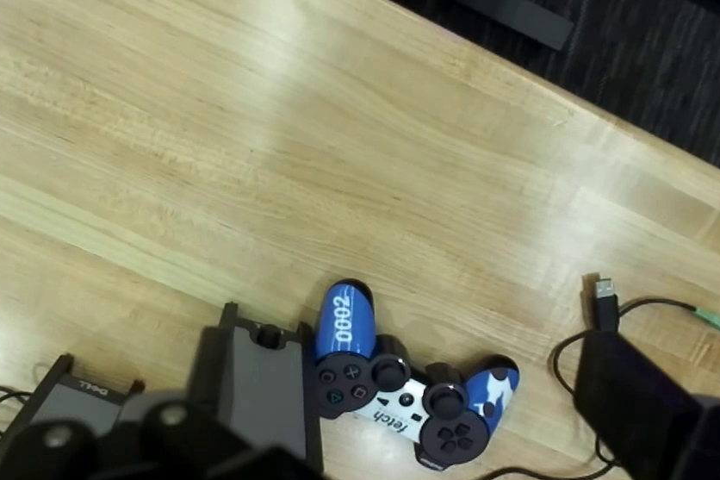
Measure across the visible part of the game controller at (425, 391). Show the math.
True size: about 14.0 cm
Endpoints: (317, 336), (496, 427)
Size in the image = sqrt((496 - 317)^2 + (427 - 336)^2) = 201 px
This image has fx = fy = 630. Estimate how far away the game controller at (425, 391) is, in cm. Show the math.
Depth = focal length * true size / size in the image = 630 * 14.0 / 201 = 43.9 cm
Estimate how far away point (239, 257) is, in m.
0.451
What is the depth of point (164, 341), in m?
0.466
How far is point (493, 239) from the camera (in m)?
0.451
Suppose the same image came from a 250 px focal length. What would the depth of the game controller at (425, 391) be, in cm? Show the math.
Depth = focal length * true size / size in the image = 250 * 14.0 / 201 = 17.4 cm
